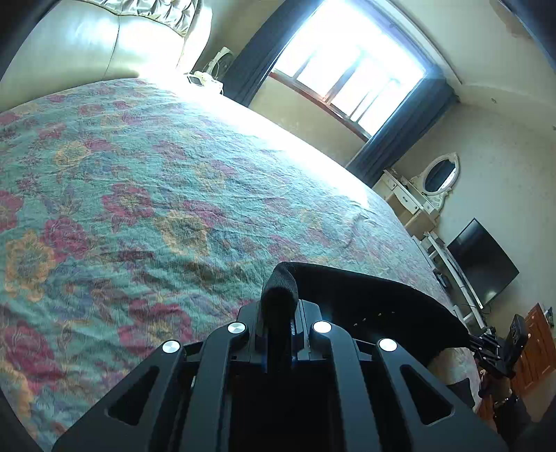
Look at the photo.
Query: What is the distance between the camera and the spot at 453,219, in cm?
Result: ~198.3 cm
Query: Depth reading at the spot at 236,72, in cm?
Result: ~210.0 cm
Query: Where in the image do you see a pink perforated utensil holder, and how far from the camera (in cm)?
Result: Not visible
